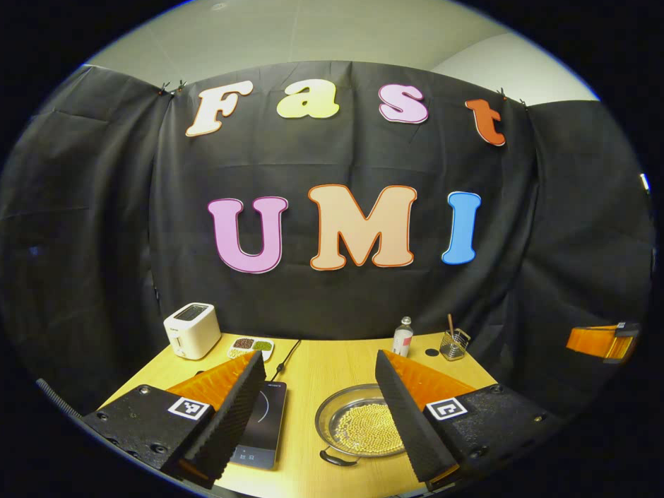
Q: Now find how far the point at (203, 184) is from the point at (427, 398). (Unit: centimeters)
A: 86.4
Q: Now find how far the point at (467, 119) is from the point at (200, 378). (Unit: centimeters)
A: 98.1
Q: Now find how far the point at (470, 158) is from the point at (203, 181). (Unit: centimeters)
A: 94.8
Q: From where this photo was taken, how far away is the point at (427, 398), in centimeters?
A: 7.7
